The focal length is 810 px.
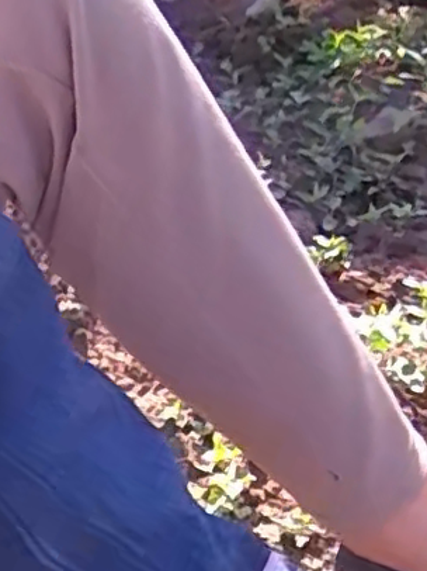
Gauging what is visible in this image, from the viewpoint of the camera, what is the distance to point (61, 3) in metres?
0.317

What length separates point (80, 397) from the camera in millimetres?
301

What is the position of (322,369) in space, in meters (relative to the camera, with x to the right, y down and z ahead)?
(0.053, 0.041, 0.392)

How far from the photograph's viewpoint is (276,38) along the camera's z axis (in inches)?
49.99

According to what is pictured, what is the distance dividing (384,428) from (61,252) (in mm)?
183

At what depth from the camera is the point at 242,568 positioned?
31.4 cm

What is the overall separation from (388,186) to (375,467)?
0.557 m

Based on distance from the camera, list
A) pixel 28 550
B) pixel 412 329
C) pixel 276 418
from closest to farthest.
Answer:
pixel 28 550 → pixel 276 418 → pixel 412 329

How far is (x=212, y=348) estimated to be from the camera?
385mm

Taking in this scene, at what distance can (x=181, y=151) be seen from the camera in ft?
1.167

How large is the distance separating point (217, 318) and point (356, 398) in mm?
85

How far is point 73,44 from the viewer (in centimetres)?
32.2

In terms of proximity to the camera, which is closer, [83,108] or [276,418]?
[83,108]

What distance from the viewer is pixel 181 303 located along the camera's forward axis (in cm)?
37.3

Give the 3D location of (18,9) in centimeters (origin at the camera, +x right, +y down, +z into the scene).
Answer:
(-7.0, -9.9, 31.7)

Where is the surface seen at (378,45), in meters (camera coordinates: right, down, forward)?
(0.228, -0.326, 1.136)

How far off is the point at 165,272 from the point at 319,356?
0.086 meters

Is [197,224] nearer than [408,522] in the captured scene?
Yes

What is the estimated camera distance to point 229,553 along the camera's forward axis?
31.5cm

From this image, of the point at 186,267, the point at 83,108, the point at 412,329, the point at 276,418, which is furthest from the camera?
the point at 412,329

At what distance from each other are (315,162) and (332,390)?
23.44 inches

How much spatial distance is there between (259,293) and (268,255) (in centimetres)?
1.8

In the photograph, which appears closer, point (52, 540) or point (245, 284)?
point (52, 540)
